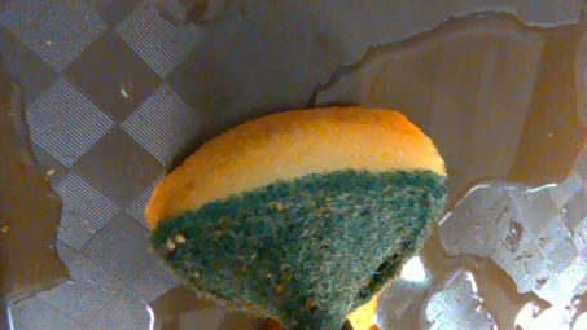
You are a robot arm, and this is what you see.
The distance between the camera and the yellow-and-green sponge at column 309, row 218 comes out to 7.4cm.
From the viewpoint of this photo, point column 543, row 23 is 11.5cm away.
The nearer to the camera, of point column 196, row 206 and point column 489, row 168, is point column 196, row 206.
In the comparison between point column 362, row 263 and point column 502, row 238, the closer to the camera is point column 362, row 263.
